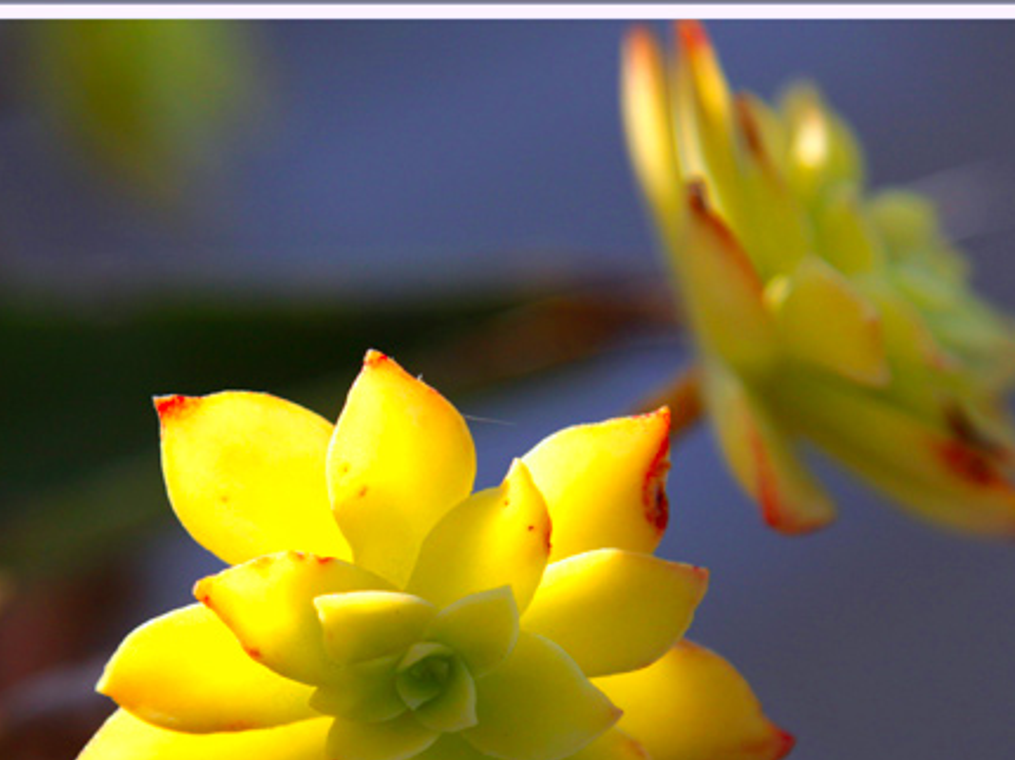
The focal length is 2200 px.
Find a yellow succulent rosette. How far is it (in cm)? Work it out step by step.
Pixel: (416, 671)
Edge pixels: (140, 629), (791, 742)
Apparent size = sqrt((791 - 140)^2 + (742 - 629)^2) = 661 px
Actual size ≈ 5.0 cm
Depth = focal length * actual size / apparent size = 2200 * 5.0 / 661 = 16.6 cm
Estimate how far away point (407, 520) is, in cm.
16.9
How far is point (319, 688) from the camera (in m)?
0.167
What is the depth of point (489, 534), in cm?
16.7
